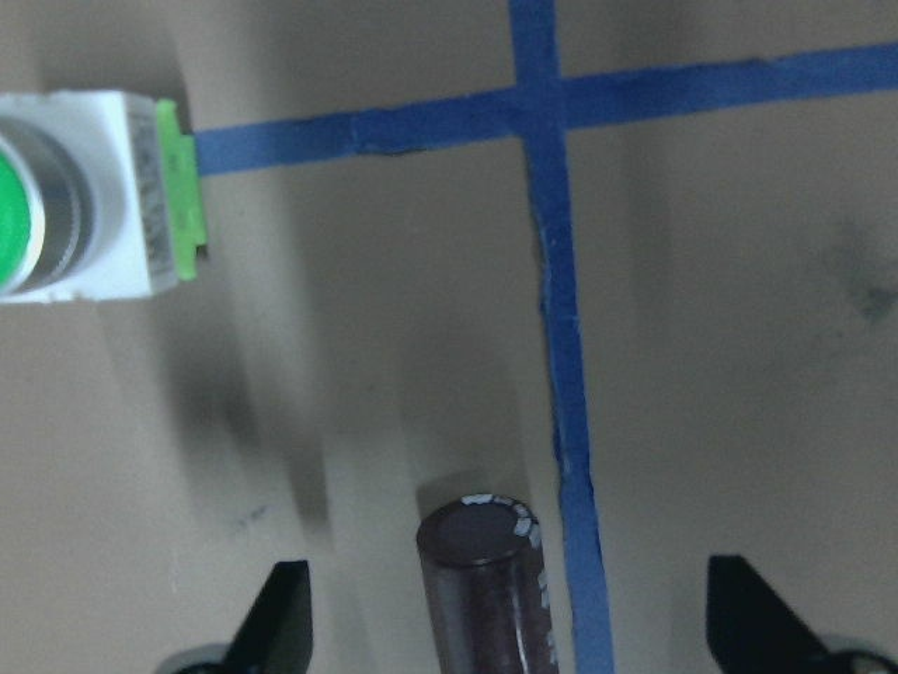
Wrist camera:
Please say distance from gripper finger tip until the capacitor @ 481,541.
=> around 0.015 m
